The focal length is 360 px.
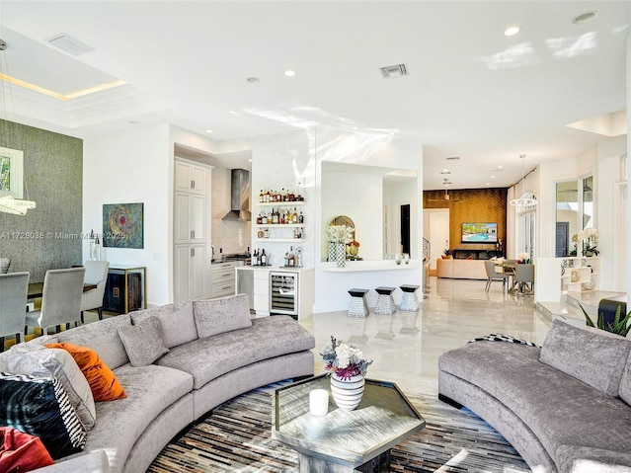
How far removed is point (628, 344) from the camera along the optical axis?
2270mm

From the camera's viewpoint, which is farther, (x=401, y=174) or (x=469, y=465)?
(x=401, y=174)

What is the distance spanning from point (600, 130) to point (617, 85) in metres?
2.69

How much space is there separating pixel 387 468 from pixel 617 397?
150 cm

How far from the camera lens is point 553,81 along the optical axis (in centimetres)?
435

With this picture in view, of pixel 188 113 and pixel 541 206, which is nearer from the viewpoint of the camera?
pixel 188 113

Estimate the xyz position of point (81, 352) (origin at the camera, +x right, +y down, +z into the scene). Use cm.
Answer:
(-142, 70, 220)

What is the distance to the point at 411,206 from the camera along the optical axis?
759cm

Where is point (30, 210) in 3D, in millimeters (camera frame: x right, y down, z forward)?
(-4691, -423, 5967)

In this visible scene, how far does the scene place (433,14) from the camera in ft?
9.90

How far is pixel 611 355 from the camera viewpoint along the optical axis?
230 centimetres

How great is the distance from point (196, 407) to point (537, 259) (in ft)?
22.8

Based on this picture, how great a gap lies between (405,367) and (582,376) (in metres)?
1.72

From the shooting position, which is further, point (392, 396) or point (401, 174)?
point (401, 174)

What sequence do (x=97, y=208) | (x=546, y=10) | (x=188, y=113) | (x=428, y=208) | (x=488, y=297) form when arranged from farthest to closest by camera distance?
(x=428, y=208)
(x=488, y=297)
(x=97, y=208)
(x=188, y=113)
(x=546, y=10)

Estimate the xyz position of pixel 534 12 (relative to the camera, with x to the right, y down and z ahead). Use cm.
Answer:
(181, -185, 301)

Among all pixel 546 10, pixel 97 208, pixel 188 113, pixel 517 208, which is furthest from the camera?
pixel 517 208

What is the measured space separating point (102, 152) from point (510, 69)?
6699 mm

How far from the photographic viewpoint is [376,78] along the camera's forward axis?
14.0 ft

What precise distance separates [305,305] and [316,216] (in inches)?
60.9

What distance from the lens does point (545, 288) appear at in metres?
7.06

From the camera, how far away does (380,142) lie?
686 cm

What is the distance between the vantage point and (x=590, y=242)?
7.47 metres
